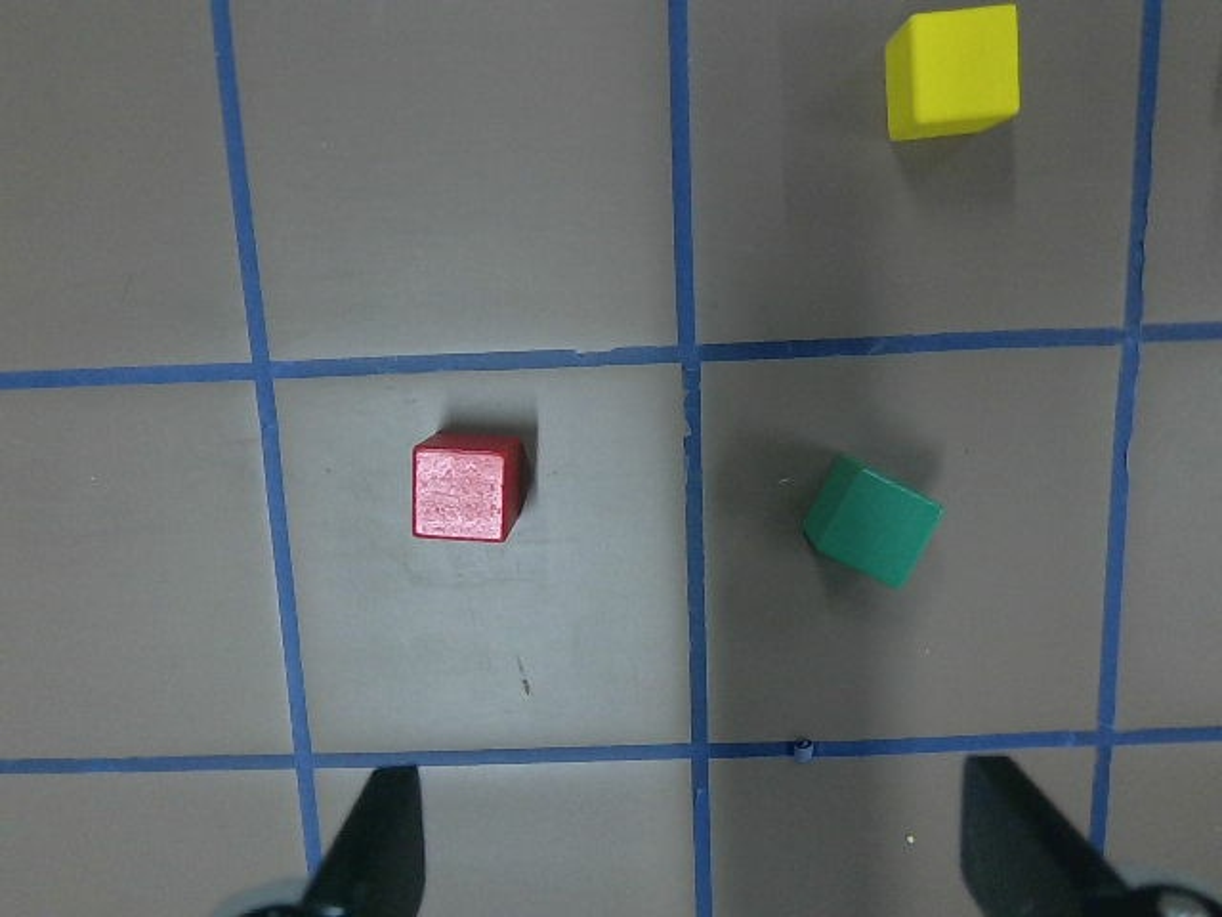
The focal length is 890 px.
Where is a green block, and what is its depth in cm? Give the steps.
Position in the image: (867, 520)
Edges: (819, 496), (922, 549)
Size in pixels = √((922 - 819)² + (549 - 496)²) = 116 px
Physical size ≈ 6.1 cm
Depth = focal length · physical size / size in pixels = 890 · 6.1 / 116 = 46.8 cm
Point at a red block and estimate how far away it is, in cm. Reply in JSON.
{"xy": [468, 478], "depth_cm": 45.6}
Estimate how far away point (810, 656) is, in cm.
54.4
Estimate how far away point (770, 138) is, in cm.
46.7
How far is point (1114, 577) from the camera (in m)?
0.53
